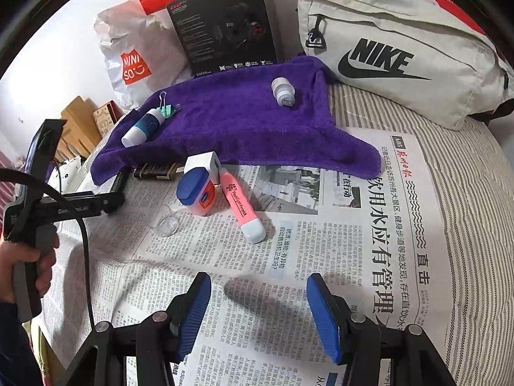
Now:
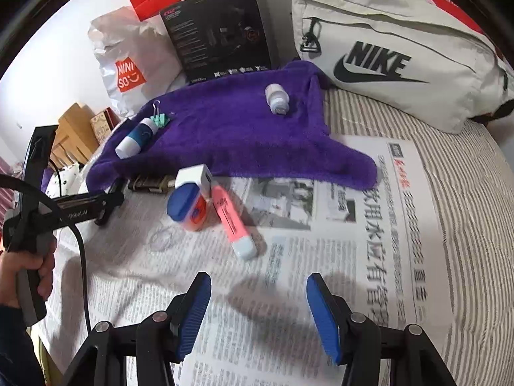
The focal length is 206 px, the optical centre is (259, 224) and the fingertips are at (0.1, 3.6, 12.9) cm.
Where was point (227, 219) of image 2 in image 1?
[236, 203]
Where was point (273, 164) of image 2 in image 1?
[280, 152]
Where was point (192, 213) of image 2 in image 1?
[201, 198]
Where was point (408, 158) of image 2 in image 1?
[410, 150]
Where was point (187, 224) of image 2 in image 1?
[195, 208]
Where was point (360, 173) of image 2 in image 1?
[365, 162]
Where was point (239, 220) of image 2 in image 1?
[248, 205]
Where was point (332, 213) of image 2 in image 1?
[338, 199]
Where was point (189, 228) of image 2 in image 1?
[197, 213]
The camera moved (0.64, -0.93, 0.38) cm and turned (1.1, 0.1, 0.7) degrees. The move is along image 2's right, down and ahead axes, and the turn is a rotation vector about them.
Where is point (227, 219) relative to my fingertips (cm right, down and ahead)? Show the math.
In image 1: (236, 203)
Lens distortion: small
Without the rotation = (236, 203) rotated by (-1.1, -0.1, -0.7) degrees = (235, 207)
Disparity in y = 207 - 219 = -12 px
Pixels from centre = 207 - 224 = -17 px
Depth = (focal length × move down - pixels from centre × move ahead) / disparity = (206 × (-0.93) - (-17) × 0.38) / (-12) = (-191.58 - (-6.46)) / (-12) = -185.12 / (-12) = 15.4 cm
Right of the camera = (x - centre x) × depth / focal length = (227 - 259) × 15.4 / 206 = -2.4 cm
Down from the camera = (y - centre y) × depth / focal length = (219 - 224) × 15.4 / 206 = -0.4 cm
Offset = (right, down, depth) - fingertips = (-2.4, -0.4, 15.4) - (0.1, 3.6, 12.9) = (-2.5, -4.0, 2.5) cm
Would closing now pinch that exact spot? no
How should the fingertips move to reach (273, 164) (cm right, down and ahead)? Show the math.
In image 1: (280, 152)
Lens distortion: small
Without the rotation = (280, 152) rotated by (-1.1, -0.1, -0.7) degrees = (279, 156)
Disparity in y = 156 - 164 = -8 px, too small to triangulate
Depth ≈ 17.8 cm
Right of the camera ≈ 1.2 cm
Down from the camera ≈ -5.4 cm
Offset = (right, down, depth) - fingertips = (1.2, -5.4, 17.8) - (0.1, 3.6, 12.9) = (1.1, -9.0, 4.9) cm
Would closing now pinch that exact spot? no
